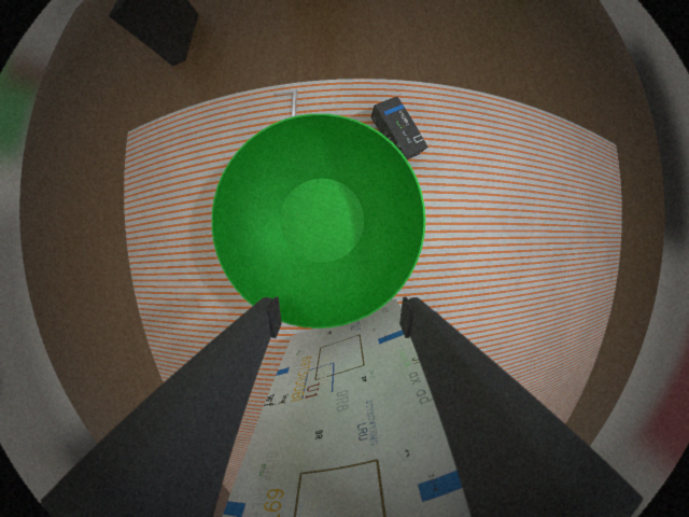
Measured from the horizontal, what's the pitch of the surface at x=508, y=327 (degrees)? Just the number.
0
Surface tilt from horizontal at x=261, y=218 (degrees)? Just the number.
47
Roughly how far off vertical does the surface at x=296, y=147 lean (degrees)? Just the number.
32
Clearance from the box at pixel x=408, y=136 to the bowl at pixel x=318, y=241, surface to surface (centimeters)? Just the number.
2.4
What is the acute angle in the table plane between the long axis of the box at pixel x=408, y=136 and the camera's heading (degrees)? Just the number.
25
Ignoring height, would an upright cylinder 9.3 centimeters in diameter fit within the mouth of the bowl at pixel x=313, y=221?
yes
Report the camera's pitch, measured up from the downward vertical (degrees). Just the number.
10
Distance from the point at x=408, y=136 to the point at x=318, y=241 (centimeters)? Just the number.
13.8
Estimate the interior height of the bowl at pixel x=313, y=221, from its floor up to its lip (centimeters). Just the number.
7.0
